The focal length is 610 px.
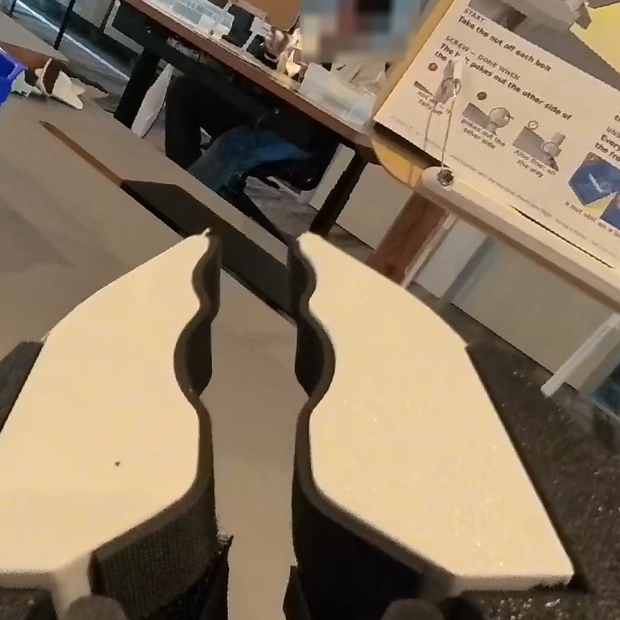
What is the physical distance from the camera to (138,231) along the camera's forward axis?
0.507m

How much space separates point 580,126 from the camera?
0.450 metres

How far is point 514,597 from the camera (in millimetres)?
64

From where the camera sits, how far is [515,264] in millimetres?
3796

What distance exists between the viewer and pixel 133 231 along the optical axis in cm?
50.1

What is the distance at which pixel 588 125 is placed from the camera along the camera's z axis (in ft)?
1.477

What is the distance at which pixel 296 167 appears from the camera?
2527 mm
